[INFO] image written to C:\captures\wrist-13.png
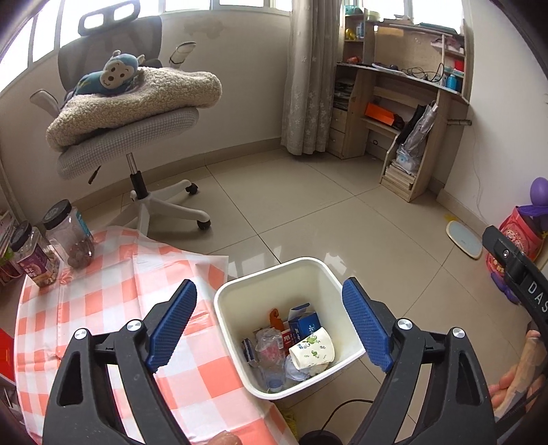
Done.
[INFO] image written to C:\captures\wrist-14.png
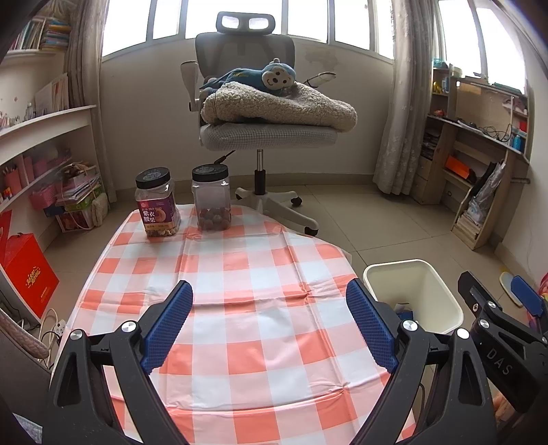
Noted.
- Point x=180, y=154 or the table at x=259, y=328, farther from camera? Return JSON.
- {"value": "point x=180, y=154"}
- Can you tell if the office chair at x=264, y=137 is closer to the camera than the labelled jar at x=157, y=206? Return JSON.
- {"value": false}
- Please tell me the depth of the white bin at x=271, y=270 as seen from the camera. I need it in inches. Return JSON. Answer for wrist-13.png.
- {"value_in": 15.6}
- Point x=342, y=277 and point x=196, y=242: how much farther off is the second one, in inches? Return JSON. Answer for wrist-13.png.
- {"value_in": 4.5}
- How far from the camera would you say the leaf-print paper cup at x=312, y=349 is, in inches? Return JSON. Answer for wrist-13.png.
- {"value_in": 14.5}
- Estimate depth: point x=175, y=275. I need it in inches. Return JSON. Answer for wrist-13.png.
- {"value_in": 15.1}
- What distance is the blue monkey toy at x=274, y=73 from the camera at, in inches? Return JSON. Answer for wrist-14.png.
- {"value_in": 21.8}
